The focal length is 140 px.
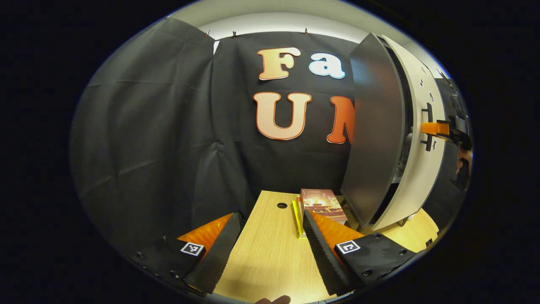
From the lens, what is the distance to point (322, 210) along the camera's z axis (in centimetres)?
49.3

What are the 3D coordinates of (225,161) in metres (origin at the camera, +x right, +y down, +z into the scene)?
(-0.302, 0.054, 0.832)

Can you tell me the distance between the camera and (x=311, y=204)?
0.54 metres

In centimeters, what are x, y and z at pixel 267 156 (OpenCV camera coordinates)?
(-3.1, 1.4, 85.3)

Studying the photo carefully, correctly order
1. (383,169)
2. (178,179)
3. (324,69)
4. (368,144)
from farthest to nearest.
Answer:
(324,69) > (178,179) > (368,144) > (383,169)

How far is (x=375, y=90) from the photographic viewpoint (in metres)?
0.33

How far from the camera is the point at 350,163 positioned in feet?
1.93

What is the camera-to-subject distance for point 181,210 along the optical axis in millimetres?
548

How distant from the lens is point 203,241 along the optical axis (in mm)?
79

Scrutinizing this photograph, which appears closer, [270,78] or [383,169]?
[383,169]

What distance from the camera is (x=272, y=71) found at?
704 mm

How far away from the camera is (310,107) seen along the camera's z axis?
0.72 metres

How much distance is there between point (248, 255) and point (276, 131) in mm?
723

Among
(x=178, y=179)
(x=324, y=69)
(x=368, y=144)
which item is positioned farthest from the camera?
(x=324, y=69)

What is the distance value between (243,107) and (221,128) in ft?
0.65

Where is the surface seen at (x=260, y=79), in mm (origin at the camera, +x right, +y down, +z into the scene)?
(-77, -526, 722)

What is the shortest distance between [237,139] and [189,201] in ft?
1.72

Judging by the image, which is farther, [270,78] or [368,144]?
[270,78]

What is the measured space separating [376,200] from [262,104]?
0.79 metres

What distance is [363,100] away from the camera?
44.4cm

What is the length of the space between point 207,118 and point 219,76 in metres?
0.32

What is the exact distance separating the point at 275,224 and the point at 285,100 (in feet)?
2.44

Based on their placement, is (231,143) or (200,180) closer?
(200,180)
